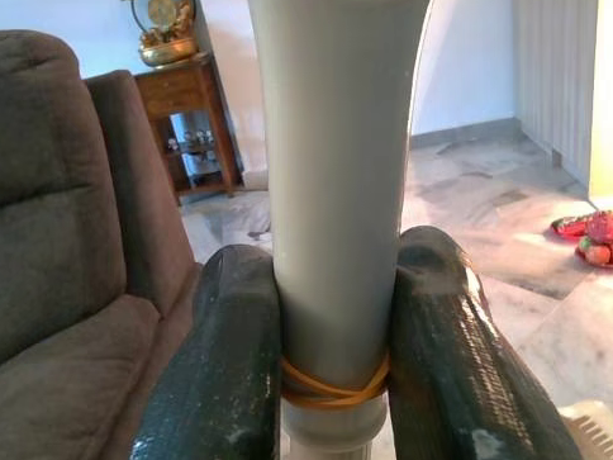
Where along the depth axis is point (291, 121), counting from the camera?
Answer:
Point (291, 121) sits about 7.0 centimeters away.
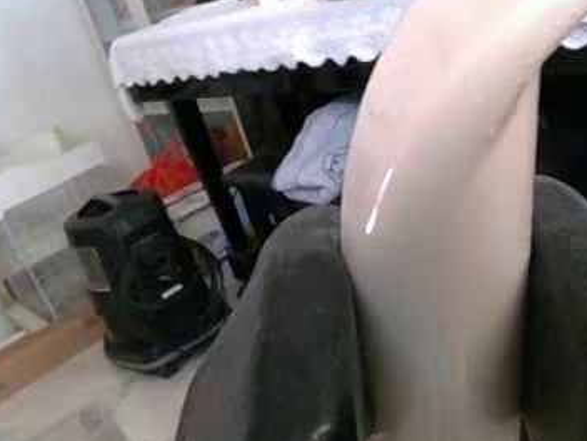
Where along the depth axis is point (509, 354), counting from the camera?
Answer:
Point (509, 354) sits about 7.6 centimeters away.
